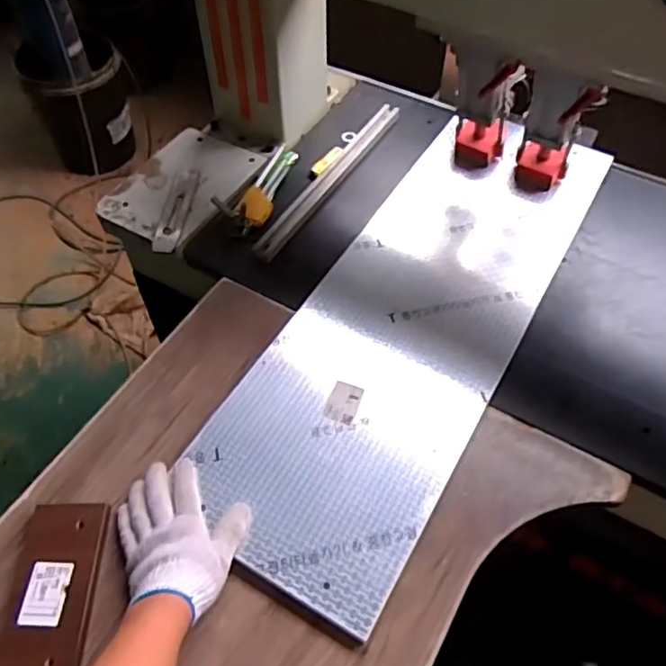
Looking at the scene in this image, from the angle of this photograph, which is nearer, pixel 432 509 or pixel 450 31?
pixel 432 509

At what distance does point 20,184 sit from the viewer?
6.818 feet

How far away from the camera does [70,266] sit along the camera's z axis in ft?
6.688

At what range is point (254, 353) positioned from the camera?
0.798 meters

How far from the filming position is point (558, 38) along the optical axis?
69.3 centimetres

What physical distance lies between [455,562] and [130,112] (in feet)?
6.384

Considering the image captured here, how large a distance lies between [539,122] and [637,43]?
198 mm

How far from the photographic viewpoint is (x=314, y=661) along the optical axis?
591 mm

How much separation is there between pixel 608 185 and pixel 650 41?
330mm

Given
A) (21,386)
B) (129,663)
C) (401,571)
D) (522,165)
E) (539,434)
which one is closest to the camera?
(129,663)

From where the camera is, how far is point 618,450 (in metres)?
0.727

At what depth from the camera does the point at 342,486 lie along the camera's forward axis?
0.681m

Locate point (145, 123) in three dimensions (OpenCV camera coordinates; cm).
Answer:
(-65.9, -73.3, 213.8)

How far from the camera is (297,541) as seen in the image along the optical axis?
25.44 inches

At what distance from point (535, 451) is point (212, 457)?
1.242 ft

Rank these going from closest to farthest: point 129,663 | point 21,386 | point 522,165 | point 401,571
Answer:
point 129,663 < point 401,571 < point 522,165 < point 21,386

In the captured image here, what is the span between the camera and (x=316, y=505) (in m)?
0.670

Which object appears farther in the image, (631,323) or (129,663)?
(631,323)

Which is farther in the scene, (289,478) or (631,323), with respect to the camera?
(631,323)

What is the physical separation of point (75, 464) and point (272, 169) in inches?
21.69

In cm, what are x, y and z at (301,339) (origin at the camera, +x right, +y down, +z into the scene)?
(-4.2, 0.9, 80.0)

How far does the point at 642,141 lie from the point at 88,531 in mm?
1395

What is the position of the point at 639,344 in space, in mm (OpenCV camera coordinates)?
(405, 15, 801)
